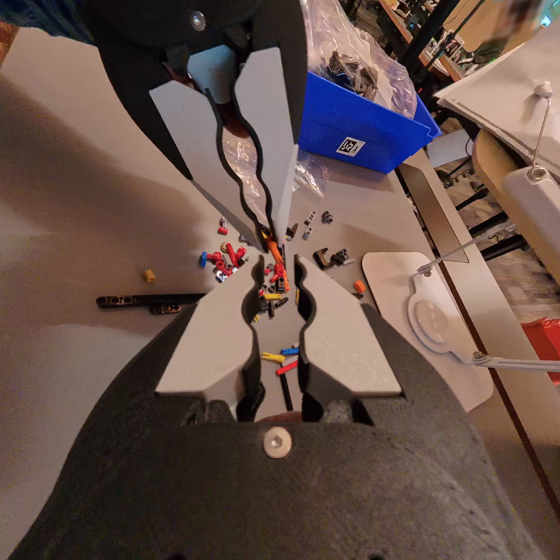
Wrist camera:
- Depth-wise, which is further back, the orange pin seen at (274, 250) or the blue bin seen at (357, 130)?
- the blue bin
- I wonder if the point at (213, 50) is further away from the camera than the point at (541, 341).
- no
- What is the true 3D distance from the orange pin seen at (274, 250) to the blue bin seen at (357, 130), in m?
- 0.317 m
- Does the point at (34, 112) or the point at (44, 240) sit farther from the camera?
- the point at (34, 112)
